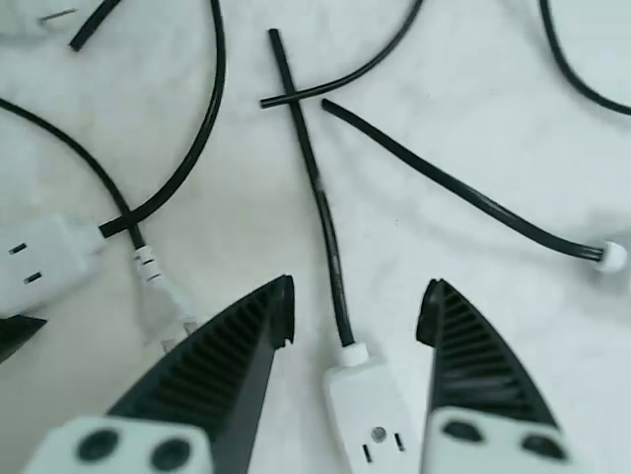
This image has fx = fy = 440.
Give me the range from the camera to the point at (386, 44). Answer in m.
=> ~0.187 meters
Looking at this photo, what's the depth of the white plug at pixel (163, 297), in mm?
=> ~180 millimeters
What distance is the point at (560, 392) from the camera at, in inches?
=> ~7.0 inches
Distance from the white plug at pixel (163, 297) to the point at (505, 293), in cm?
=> ~13.8 centimeters
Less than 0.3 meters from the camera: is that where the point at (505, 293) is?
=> yes
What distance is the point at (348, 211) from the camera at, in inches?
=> ~7.2 inches
